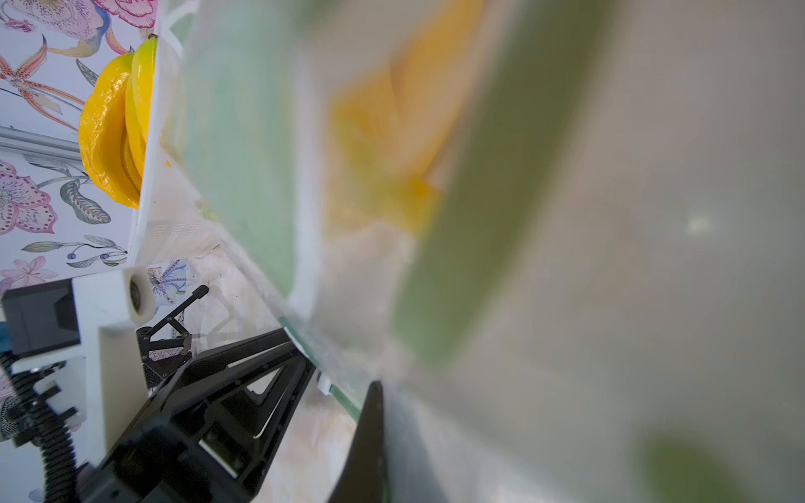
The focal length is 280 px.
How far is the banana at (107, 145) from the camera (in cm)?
31.8
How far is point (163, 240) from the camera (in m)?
0.249
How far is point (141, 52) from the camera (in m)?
0.226
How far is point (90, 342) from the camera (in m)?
0.129
